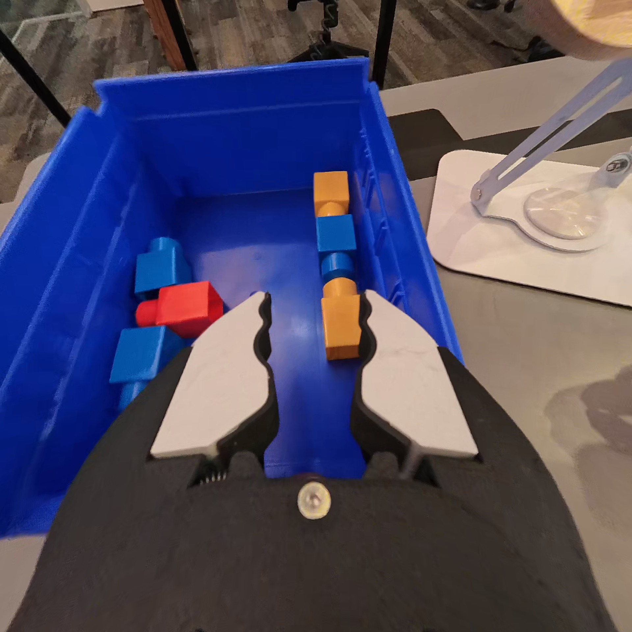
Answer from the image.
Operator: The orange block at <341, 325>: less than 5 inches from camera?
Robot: Nope.
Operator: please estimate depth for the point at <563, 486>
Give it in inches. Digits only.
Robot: 6.5
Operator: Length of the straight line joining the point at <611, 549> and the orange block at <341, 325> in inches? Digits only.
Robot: 7.8
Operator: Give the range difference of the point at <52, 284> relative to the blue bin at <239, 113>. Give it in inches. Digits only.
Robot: -2.8
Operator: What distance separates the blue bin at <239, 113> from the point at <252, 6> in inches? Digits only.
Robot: 133.8
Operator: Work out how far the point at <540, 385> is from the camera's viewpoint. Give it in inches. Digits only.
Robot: 7.5
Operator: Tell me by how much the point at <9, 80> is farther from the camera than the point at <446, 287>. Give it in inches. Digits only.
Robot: 68.0
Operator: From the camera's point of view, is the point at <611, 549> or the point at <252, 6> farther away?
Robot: point at <252, 6>
